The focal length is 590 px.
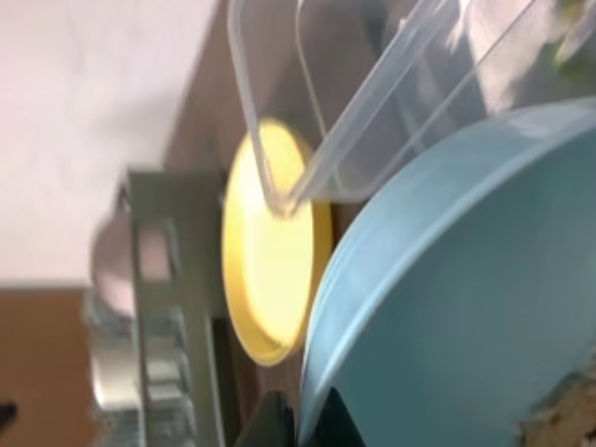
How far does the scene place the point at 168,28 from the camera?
0.685 meters

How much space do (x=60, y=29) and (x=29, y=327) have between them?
68.5cm

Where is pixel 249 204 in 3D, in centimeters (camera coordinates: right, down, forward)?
(-4.2, -1.7, 51.7)

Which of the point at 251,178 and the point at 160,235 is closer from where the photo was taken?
the point at 251,178

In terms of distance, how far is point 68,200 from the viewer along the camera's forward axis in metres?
0.944

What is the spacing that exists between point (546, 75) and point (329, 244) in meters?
0.189

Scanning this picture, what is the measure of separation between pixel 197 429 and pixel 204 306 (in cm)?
11.0

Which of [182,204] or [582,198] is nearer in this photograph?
[582,198]

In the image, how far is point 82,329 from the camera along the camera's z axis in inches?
46.08

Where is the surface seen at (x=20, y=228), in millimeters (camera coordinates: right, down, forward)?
(-467, 8, 988)

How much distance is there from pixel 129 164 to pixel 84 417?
0.510m

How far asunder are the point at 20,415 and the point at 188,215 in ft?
2.322

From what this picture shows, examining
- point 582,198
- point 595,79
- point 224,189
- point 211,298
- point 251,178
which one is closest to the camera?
point 582,198

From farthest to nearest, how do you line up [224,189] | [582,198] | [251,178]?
[224,189], [251,178], [582,198]

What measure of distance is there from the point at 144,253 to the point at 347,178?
0.360 meters

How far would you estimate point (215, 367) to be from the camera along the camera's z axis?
0.523m

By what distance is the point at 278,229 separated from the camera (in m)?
0.466

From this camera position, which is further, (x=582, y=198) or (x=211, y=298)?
(x=211, y=298)

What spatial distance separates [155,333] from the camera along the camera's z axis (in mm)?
525

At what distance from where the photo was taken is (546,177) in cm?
11.0

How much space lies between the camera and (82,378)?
1122 mm

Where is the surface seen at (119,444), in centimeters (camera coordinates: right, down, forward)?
(-20.5, 25.3, 67.3)

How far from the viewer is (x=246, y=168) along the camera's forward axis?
50.4 cm
